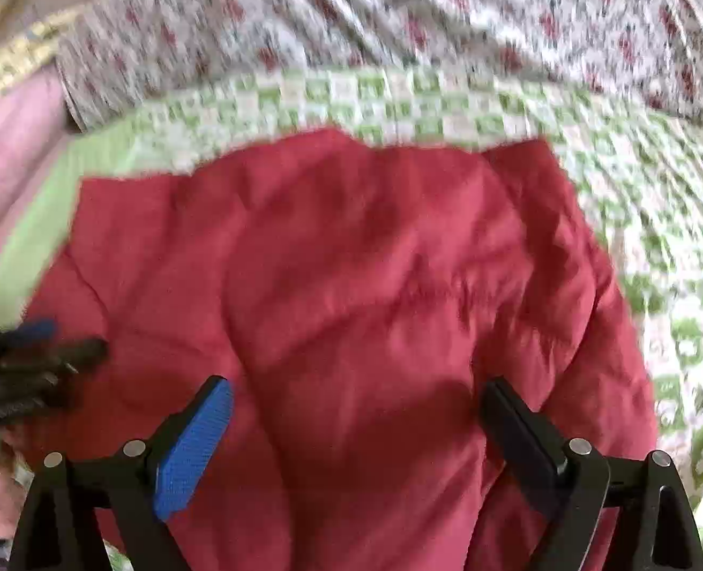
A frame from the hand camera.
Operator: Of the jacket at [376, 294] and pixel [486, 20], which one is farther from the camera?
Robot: pixel [486, 20]
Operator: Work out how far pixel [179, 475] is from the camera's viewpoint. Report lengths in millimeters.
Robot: 68 millimeters
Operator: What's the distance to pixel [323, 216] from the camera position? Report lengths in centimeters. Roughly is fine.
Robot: 16 centimeters
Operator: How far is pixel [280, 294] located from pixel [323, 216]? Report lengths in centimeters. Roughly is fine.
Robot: 4 centimeters
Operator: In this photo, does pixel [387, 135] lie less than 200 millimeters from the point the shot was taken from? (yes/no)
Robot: no
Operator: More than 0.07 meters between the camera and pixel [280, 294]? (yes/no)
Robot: yes
